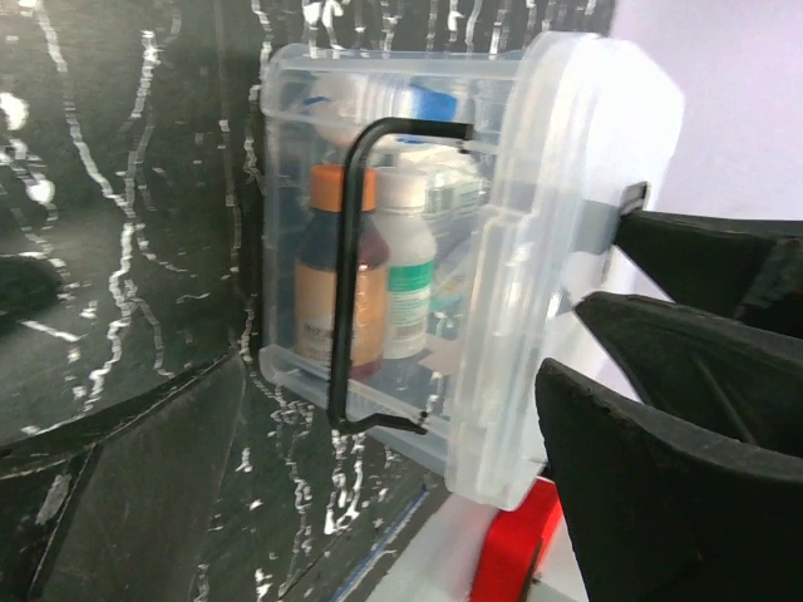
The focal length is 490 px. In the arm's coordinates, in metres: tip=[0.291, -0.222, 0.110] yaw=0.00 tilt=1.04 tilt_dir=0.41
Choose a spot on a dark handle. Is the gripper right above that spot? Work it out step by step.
Dark handle: at (385, 126)
Where the gripper would land: (342, 349)
Gap right in the picture ≈ 0.023 m
Gap up in the picture ≈ 0.065 m
Picture right, in the arm's axes = (cos(yaw), sin(yaw)) = (cos(0.00), sin(0.00)) = (1.000, 0.000)
Picture up, in the arm's axes = (-sin(yaw), cos(yaw)) = (0.000, 1.000)
Move = gap right × picture right + gap up × picture up = 0.023 × (1.000, 0.000) + 0.065 × (0.000, 1.000) = (0.023, 0.065) m
Goal = tip + move = (0.291, -0.222) + (0.023, 0.065) = (0.314, -0.157) m
Length of the move = √(0.023² + 0.065²) = 0.069 m
Lined up (within 0.02 m)? 0.069 ≥ 0.02, so no
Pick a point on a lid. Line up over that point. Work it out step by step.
Lid: at (328, 176)
Where the gripper would land: (342, 349)
Gap right in the picture ≈ 0.051 m (measured in the arm's xy plane; from this camera angle, the point appears left of the landing spot)
Gap up in the picture ≈ 0.037 m
Picture right, in the arm's axes = (cos(yaw), sin(yaw)) = (cos(0.00), sin(0.00)) = (1.000, 0.000)
Picture up, in the arm's axes = (-sin(yaw), cos(yaw)) = (0.000, 1.000)
Move = gap right × picture right + gap up × picture up = 0.051 × (1.000, 0.000) + 0.037 × (0.000, 1.000) = (0.051, 0.037) m
Goal = tip + move = (0.291, -0.222) + (0.051, 0.037) = (0.342, -0.185) m
Length of the move = √(0.051² + 0.037²) = 0.063 m
Already lined up (within 0.02 m)? 0.063 ≥ 0.02, so no
